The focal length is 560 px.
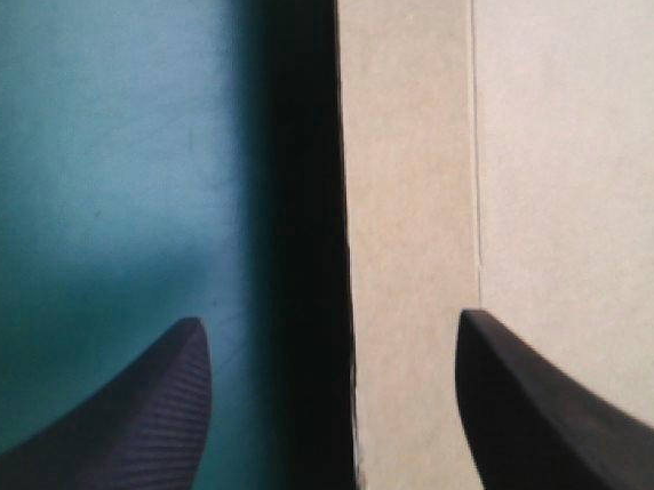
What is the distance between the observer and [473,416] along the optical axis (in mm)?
110

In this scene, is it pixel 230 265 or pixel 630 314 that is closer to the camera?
pixel 230 265

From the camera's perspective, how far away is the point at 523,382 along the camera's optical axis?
0.089 metres

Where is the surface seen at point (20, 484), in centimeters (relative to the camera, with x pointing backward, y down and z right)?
(-6.5, 2.6, -3.4)

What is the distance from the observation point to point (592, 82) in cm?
27.9

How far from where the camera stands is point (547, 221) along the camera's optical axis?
0.271 meters

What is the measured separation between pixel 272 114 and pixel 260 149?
0.013 meters

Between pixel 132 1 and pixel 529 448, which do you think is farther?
pixel 132 1

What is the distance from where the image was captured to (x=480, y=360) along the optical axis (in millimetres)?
104

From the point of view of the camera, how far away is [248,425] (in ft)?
0.666

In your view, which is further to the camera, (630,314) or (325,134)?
(630,314)

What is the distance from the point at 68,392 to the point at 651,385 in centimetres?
29.7

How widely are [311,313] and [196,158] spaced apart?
0.233 feet

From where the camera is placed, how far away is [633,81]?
11.55 inches

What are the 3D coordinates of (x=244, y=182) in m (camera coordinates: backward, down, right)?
(-0.195, -0.022, -0.029)

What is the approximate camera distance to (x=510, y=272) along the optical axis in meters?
0.262

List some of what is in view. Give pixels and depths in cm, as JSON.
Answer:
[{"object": "teal-green cover", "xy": [81, 133], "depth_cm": 16.8}]

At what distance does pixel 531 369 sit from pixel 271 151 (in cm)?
13.0
